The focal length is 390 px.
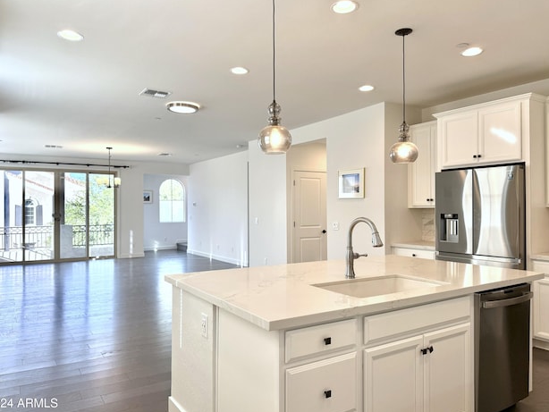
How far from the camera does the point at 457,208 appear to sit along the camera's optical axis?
4147 mm

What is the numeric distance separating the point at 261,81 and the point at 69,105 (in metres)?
2.65

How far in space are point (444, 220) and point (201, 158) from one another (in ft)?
24.1

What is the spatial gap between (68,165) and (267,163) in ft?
19.7

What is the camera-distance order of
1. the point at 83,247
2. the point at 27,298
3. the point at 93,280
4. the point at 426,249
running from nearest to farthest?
the point at 426,249
the point at 27,298
the point at 93,280
the point at 83,247

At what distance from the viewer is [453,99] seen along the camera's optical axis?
478 centimetres

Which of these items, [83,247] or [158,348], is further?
[83,247]

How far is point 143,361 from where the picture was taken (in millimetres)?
3373

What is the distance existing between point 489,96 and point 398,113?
40.2 inches

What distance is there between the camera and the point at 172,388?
2.52 m

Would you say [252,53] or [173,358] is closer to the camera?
[173,358]

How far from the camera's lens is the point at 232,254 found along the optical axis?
9572 mm

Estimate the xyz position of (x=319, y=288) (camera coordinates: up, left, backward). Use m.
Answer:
(-0.46, -0.25, -2.19)

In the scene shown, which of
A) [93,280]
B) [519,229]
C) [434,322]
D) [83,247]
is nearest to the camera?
[434,322]

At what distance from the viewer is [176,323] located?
2.47m

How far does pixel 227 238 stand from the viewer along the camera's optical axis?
32.1ft

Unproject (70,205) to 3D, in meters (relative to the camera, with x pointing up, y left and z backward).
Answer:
(0.02, 5.33, -10.10)

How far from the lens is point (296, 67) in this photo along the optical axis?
3.67 metres

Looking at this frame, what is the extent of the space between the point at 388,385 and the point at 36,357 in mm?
3171

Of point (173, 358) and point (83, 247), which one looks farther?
point (83, 247)

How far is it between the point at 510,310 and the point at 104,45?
11.5 ft

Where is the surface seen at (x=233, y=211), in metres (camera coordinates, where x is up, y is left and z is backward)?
(-0.13, 1.00, -9.51)

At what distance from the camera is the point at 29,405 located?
264 centimetres
